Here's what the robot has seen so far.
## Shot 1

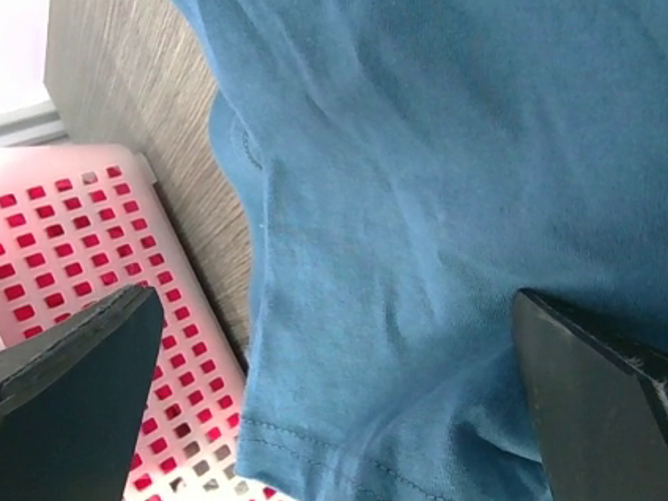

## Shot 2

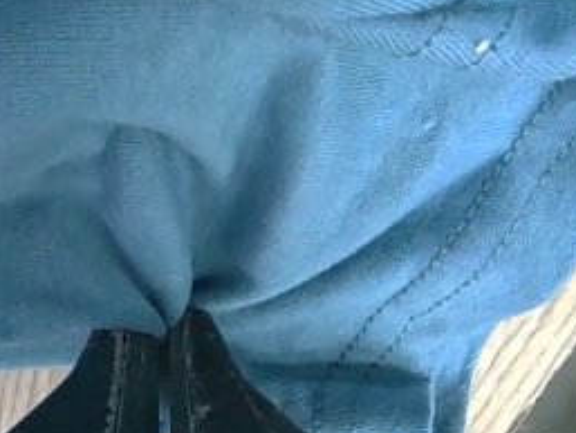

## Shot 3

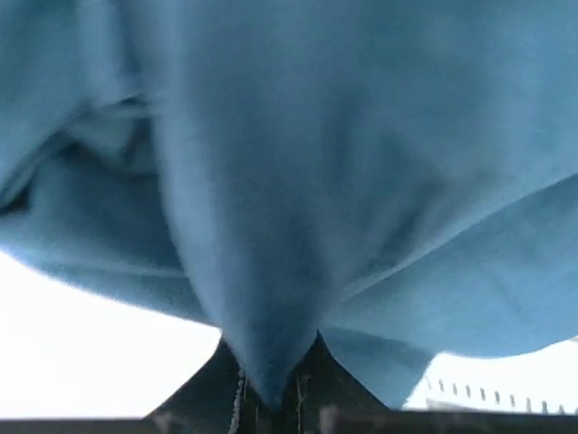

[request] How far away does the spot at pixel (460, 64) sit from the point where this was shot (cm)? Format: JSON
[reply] {"value_cm": 15.6}
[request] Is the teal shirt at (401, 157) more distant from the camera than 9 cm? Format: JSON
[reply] {"value": true}
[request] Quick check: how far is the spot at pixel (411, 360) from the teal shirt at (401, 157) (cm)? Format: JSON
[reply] {"value_cm": 7.6}
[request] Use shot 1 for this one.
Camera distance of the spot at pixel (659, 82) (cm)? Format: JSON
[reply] {"value_cm": 9.8}
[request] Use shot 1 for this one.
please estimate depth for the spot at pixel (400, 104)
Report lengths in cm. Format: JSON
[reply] {"value_cm": 13.9}
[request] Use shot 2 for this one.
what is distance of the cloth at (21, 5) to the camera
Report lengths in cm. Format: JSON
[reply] {"value_cm": 10.5}
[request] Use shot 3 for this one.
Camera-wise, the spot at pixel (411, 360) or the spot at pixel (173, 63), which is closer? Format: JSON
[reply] {"value": "spot at pixel (173, 63)"}
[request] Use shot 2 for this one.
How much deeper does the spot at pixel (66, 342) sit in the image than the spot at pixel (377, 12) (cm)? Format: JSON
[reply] {"value_cm": 2.8}
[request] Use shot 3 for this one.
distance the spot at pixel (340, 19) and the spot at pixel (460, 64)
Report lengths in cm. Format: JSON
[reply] {"value_cm": 3.7}
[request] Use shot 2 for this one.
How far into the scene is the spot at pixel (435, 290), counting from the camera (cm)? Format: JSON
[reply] {"value_cm": 14.1}
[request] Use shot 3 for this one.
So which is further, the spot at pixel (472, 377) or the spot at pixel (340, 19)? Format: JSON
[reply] {"value": "spot at pixel (472, 377)"}
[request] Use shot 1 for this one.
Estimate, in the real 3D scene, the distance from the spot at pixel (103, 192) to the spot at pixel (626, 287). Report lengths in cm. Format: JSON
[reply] {"value_cm": 27.8}
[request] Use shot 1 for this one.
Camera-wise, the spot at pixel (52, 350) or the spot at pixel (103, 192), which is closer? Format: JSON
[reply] {"value": "spot at pixel (52, 350)"}
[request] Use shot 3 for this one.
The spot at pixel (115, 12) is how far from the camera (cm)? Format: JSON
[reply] {"value_cm": 13.7}
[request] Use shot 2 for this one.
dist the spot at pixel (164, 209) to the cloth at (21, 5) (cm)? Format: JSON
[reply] {"value_cm": 3.5}
